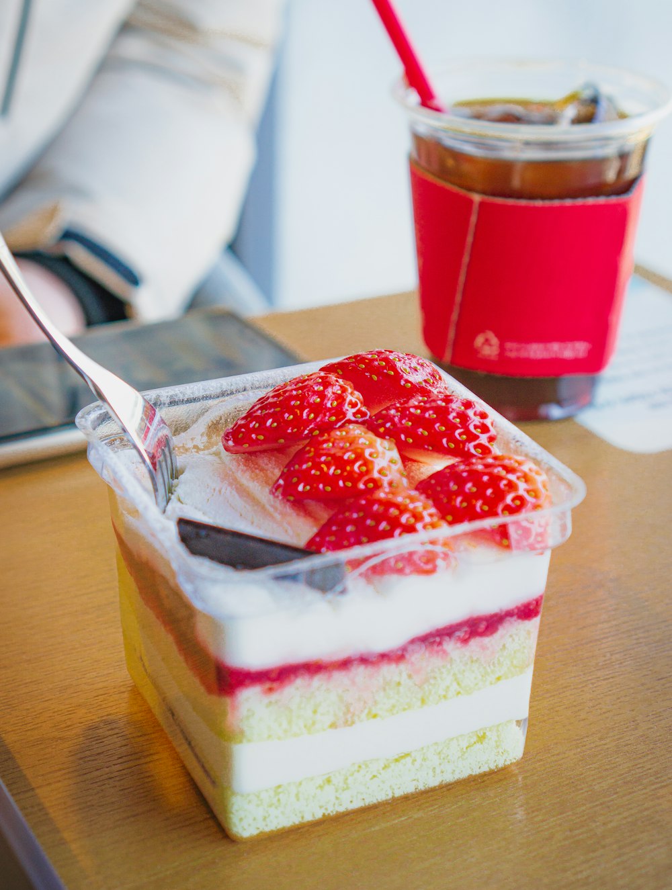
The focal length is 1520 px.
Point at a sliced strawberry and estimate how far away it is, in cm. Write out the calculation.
Location: (295, 414)
Opposite edges: (222, 440), (355, 391)
Size in the image = √((355 - 222)² + (440 - 391)²) = 142 px
Physical size ≈ 3.7 cm
Depth = focal length × physical size / size in the image = 1520 × 3.7 / 142 = 39.6 cm
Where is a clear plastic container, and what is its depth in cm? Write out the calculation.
Location: (315, 651)
Opposite edges: (119, 575), (525, 704)
Size in the image = √((525 - 119)² + (704 - 575)²) = 426 px
Physical size ≈ 10.3 cm
Depth = focal length × physical size / size in the image = 1520 × 10.3 / 426 = 36.8 cm
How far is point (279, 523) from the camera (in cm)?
37.3
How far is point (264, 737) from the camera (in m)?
0.36
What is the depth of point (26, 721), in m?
0.41
